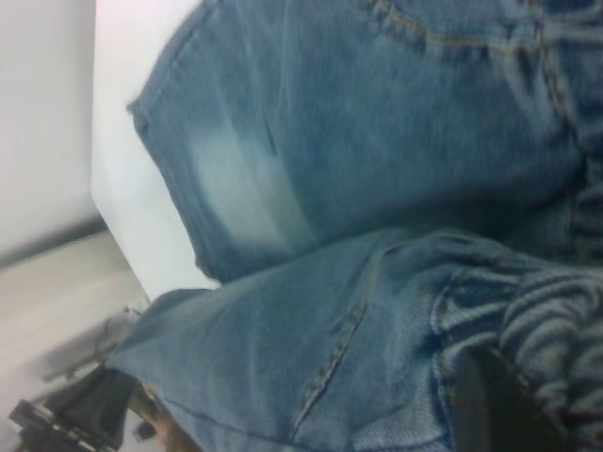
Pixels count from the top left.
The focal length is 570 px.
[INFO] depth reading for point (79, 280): 111 cm
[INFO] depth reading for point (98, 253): 114 cm
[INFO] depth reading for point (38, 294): 107 cm
